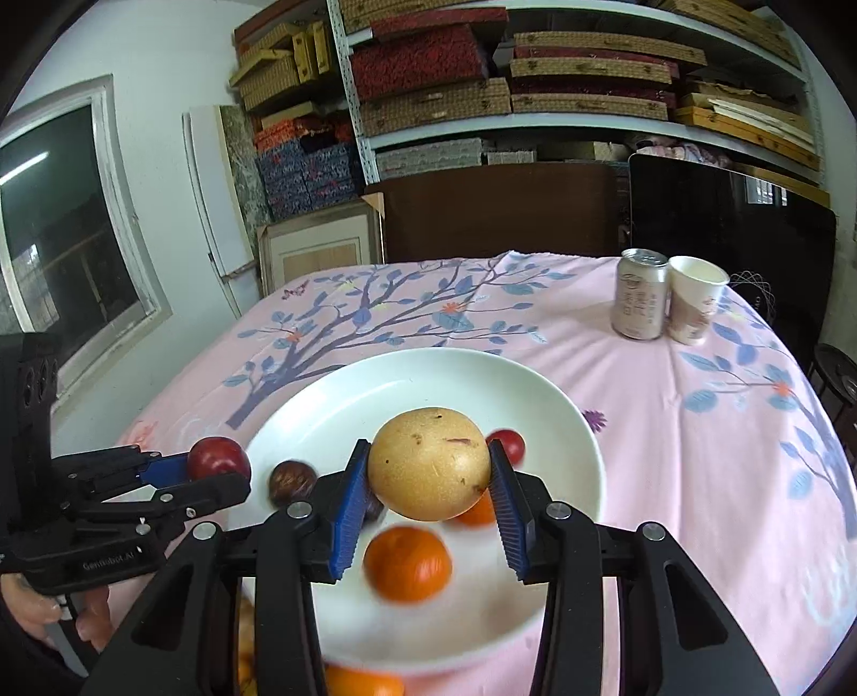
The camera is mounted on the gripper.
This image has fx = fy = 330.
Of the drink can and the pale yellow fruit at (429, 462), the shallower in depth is the pale yellow fruit.
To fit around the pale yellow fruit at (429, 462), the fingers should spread 4.1 cm.
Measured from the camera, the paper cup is 24.3 cm away.
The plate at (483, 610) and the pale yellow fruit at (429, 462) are 11.4 cm apart.
